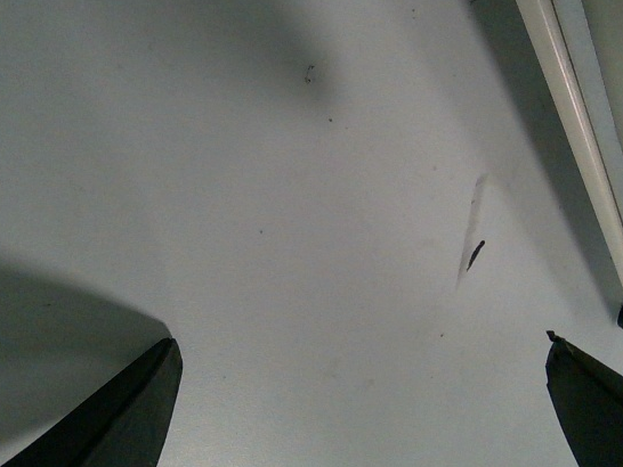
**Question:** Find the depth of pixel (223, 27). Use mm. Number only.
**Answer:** 96

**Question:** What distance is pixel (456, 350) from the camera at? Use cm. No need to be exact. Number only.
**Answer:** 18

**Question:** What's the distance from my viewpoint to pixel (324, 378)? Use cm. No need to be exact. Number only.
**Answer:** 13

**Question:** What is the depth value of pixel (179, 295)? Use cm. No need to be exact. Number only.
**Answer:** 10

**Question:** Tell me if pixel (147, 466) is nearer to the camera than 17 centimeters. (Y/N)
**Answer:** Y

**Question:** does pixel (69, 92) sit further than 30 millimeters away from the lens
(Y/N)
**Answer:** Y

